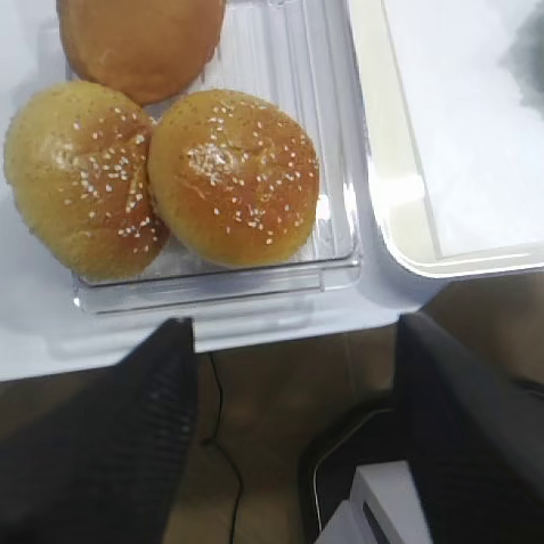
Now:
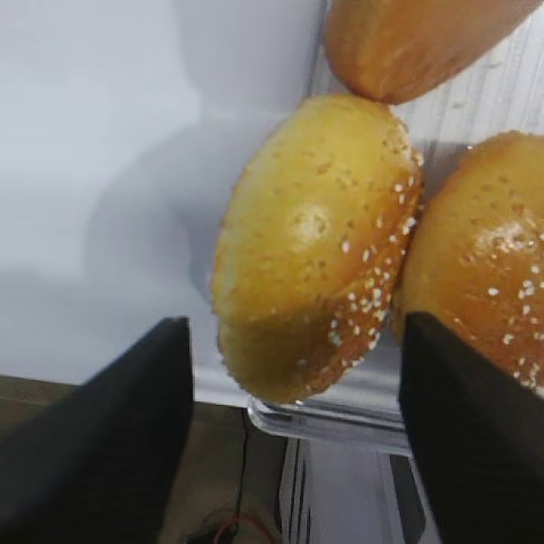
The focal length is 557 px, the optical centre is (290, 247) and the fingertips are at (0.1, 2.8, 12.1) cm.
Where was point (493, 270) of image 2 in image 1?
[186, 141]
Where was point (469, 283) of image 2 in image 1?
[176, 153]
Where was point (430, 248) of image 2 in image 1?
[154, 146]
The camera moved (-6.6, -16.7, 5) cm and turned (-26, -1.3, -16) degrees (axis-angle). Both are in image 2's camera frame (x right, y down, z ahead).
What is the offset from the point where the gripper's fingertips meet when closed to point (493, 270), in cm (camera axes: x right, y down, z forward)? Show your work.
Match in image 1: (186, 141)
Lens distortion: small
Corrected for the turn = (186, 141) rotated by (26, 1.3, 16) degrees = (258, -197)
Parallax in y = -197 - 270 = -467 px
Pixels from centre = -197 - 247 = -444 px
Depth = (focal length × move down - pixels from centre × move ahead) / parallax = (557 × (-16.7) - (-444) × 5) / (-467) = (-9301.9 - (-2220)) / (-467) = -7081.9 / (-467) = 15.2 cm
Right of the camera = (x - centre x) × depth / focal length = (493 - 290) × 15.2 / 557 = 5.5 cm
Down from the camera = (y - centre y) × depth / focal length = (270 - 247) × 15.2 / 557 = 0.6 cm
From the fingertips = (right, down, depth) - fingertips = (5.5, 0.6, 15.2) - (0.1, 2.8, 12.1) = (5.4, -2.2, 3.1) cm
Would the fingertips close on that exact spot? no
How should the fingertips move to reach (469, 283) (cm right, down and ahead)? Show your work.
Match in image 1: (176, 153)
Lens distortion: small
Corrected for the turn = (176, 153) rotated by (26, 1.3, 16) degrees = (243, -183)
Parallax in y = -183 - 283 = -466 px
Pixels from centre = -183 - 247 = -430 px
Depth = (focal length × move down - pixels from centre × move ahead) / parallax = (557 × (-16.7) - (-430) × 5) / (-466) = (-9301.9 - (-2150)) / (-466) = -7151.9 / (-466) = 15.3 cm
Right of the camera = (x - centre x) × depth / focal length = (469 - 290) × 15.3 / 557 = 4.9 cm
Down from the camera = (y - centre y) × depth / focal length = (283 - 247) × 15.3 / 557 = 1.0 cm
From the fingertips = (right, down, depth) - fingertips = (4.9, 1.0, 15.3) - (0.1, 2.8, 12.1) = (4.8, -1.8, 3.2) cm
Would the fingertips close on that exact spot? no
